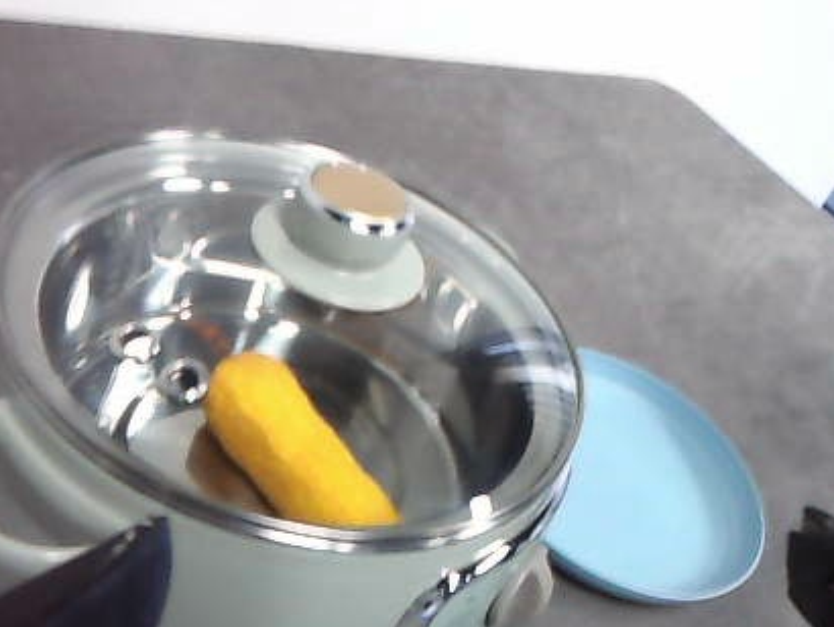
the pot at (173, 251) left/right from fingers: left: 0.14 m
the corn left/right from fingers: left: 0.10 m
the corn forward distance from tips along the gripper's pointing direction: 0.25 m
the pot depth along approach from the fingertips: 0.29 m
